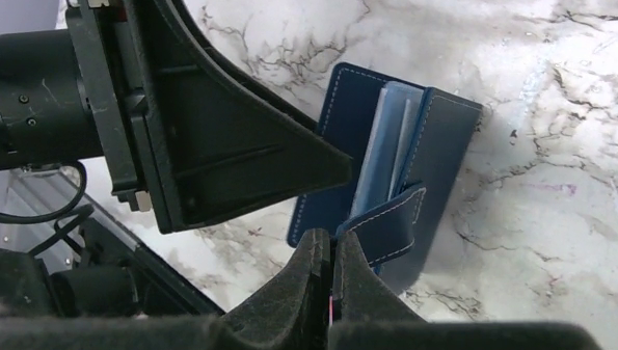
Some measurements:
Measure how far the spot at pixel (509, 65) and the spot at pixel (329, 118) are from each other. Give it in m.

around 0.099 m

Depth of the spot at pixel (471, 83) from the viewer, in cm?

around 23.9 cm

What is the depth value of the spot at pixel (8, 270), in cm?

around 35.1 cm

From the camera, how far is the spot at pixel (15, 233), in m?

around 0.614 m

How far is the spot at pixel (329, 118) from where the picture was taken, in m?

around 0.219 m

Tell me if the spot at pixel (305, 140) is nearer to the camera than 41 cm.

yes

